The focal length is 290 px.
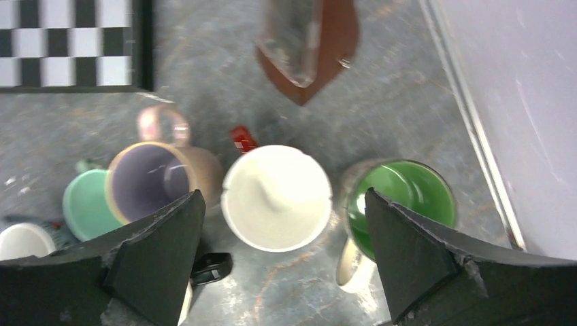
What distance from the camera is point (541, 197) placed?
1.138 feet

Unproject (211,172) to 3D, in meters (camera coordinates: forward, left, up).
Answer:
(0.328, 0.085, -0.010)

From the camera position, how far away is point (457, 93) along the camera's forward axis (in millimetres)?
375

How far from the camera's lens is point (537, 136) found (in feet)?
1.05

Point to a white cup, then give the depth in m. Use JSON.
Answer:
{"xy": [277, 197], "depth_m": 0.355}

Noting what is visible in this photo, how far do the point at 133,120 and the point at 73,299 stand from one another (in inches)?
15.09

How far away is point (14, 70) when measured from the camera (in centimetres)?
36.4

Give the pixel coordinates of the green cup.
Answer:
(402, 197)

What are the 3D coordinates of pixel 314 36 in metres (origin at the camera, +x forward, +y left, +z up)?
(0.244, -0.023, 0.106)

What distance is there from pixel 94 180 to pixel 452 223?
39.3cm

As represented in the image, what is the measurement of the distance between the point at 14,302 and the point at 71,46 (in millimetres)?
415

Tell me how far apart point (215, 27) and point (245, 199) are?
0.23 m

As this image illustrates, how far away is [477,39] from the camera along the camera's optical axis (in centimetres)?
35.3

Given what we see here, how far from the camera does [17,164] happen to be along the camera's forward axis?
0.41m

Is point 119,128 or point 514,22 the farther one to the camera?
point 119,128

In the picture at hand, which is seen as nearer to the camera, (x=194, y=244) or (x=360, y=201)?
(x=194, y=244)

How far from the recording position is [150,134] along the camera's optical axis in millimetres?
292

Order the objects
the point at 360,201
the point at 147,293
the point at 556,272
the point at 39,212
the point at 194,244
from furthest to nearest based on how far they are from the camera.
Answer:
the point at 39,212 → the point at 360,201 → the point at 194,244 → the point at 147,293 → the point at 556,272

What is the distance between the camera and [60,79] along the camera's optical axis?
361 millimetres
